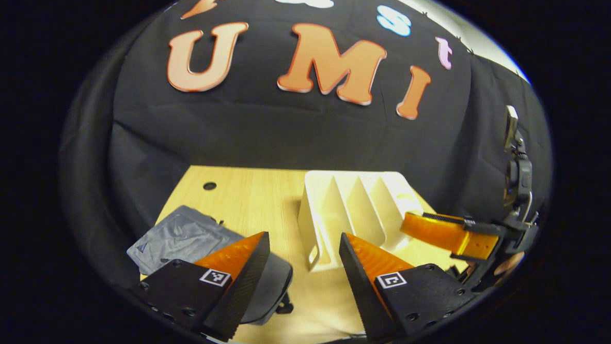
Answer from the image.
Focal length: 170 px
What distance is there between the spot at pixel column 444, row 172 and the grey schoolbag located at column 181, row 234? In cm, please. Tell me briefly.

About 131.7cm, straight-line.

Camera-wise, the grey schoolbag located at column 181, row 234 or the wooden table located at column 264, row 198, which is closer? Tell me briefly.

It looks like the grey schoolbag is nearer.

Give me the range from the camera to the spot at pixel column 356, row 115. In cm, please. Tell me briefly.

About 61.1cm from the camera.

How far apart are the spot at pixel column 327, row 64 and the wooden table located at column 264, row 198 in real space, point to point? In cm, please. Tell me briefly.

57.1cm or so.

